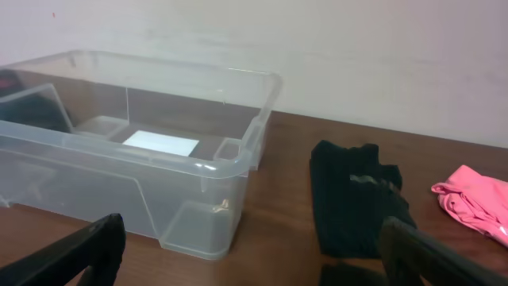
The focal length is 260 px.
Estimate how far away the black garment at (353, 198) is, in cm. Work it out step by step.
Actual size ≈ 10.9 cm
Edge pixels: (313, 202), (399, 195)
Apparent size = sqrt((399 - 313)^2 + (202 - 195)^2) = 86 px
Distance from the camera = focal length * actual size / apparent size = 260 * 10.9 / 86 = 33.0 cm
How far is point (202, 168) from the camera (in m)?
0.191
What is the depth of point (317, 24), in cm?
52.3
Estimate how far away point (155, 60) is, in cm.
45.1
